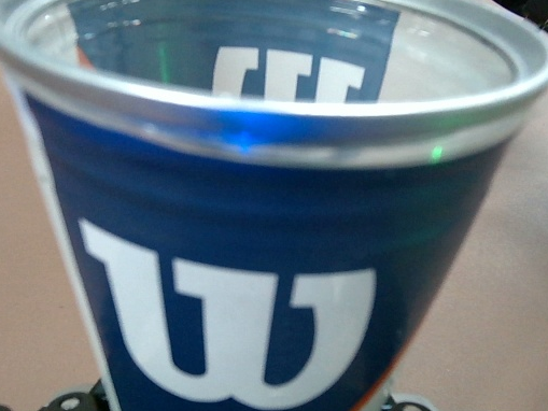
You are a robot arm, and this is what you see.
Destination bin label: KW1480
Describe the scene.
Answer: A close-up view shows an open, clear-walled can with a silver rim and a dark label, standing on a plain brownish surface. Blue and green light glints off the rim, and dark gripper parts show at the bottom edge.
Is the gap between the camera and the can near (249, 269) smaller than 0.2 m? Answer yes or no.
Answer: Yes
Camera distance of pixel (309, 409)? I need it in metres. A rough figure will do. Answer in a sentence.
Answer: In camera coordinates, pixel (309, 409) has a depth of 0.09 m.
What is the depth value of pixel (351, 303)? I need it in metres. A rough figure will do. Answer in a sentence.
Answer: The scene depth at pixel (351, 303) is 0.08 m.
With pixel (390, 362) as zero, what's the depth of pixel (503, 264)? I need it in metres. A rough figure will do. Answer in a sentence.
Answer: Compared with pixel (390, 362), pixel (503, 264) is farther from the lens by 0.23 m.
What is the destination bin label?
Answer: The destination bin label is KW1480.
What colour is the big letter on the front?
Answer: The big letter is white.
